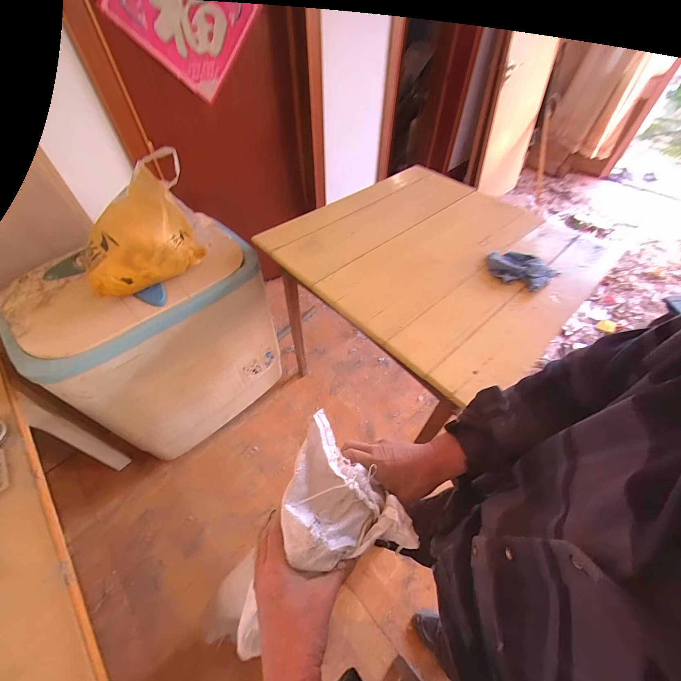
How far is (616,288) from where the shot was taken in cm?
216.0

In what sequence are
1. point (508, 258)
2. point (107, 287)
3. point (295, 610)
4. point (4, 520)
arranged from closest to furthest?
1. point (295, 610)
2. point (4, 520)
3. point (107, 287)
4. point (508, 258)

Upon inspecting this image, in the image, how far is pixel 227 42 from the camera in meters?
1.159

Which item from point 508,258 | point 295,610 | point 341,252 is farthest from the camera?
point 341,252

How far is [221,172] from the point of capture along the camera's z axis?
63.39 inches

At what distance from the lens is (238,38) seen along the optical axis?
1.149m

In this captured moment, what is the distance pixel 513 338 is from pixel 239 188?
1.600 m

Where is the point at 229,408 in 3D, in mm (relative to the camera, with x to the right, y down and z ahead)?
(-510, 314, 1394)

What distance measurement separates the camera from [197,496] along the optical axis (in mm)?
1262

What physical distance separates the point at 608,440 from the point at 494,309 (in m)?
0.674

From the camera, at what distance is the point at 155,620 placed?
1.025 meters

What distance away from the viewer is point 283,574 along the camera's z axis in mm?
323

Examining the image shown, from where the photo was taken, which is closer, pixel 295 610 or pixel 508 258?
pixel 295 610

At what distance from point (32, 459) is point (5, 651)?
0.328 meters

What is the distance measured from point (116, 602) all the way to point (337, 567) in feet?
4.021

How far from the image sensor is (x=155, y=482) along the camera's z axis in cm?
128.4

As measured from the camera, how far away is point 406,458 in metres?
0.426

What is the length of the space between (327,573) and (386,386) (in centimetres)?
127.6

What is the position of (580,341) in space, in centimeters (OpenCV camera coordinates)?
(146.6, 0.9, 184.7)

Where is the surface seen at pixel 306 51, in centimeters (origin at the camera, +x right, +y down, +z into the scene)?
(-13.5, -114.7, 119.7)

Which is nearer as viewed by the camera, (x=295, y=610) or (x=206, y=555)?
(x=295, y=610)

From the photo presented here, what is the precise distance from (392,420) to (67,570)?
1.192 metres

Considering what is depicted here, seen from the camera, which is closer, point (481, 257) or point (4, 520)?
point (4, 520)
